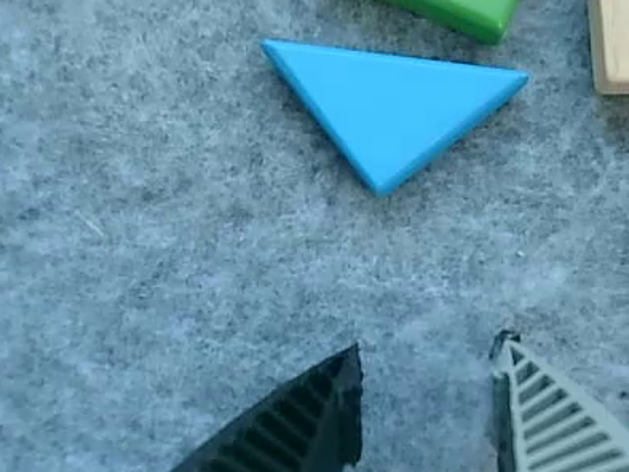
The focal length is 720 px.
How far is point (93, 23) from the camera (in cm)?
13.0
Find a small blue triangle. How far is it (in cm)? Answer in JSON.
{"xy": [393, 110], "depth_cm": 12.2}
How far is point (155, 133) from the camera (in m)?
0.129
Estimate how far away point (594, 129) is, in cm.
13.0
